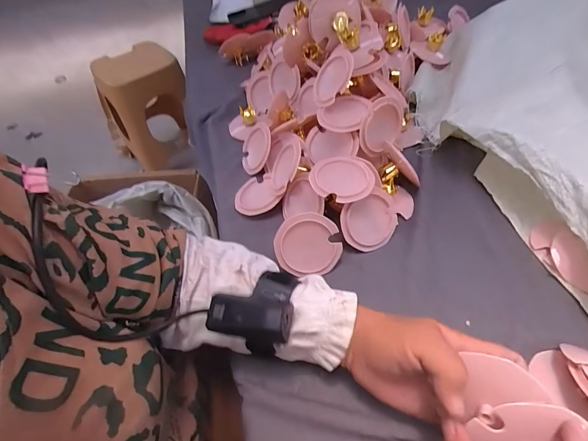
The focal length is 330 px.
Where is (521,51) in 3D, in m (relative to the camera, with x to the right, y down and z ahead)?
(0.333, -0.247, 0.482)

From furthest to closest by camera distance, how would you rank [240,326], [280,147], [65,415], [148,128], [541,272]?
[148,128], [280,147], [541,272], [240,326], [65,415]

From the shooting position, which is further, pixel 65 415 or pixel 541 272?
pixel 541 272

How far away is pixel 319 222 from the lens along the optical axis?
371mm

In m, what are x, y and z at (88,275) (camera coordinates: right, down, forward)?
(-0.143, 0.039, 0.229)

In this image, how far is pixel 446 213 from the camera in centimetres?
42.9

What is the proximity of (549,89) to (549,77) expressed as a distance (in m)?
0.03

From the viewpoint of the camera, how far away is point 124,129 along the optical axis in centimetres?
143.9

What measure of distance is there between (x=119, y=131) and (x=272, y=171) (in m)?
1.29

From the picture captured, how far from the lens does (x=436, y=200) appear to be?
441mm

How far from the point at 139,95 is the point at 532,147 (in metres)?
1.42

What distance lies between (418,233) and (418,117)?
0.20 meters

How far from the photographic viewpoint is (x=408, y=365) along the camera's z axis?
0.764ft

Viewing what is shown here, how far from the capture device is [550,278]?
36.1 centimetres

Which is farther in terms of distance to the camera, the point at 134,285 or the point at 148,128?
the point at 148,128

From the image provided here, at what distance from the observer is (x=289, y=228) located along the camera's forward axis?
371mm

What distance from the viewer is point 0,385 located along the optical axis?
0.17 metres

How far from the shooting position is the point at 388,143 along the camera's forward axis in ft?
1.46

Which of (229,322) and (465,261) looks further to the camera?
(465,261)

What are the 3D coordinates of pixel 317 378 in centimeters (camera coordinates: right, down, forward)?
(2.2, 15.3, 31.9)

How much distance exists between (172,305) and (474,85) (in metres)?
0.50

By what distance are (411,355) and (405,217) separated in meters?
0.23

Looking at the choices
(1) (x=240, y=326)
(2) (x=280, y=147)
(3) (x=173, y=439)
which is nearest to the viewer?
(1) (x=240, y=326)
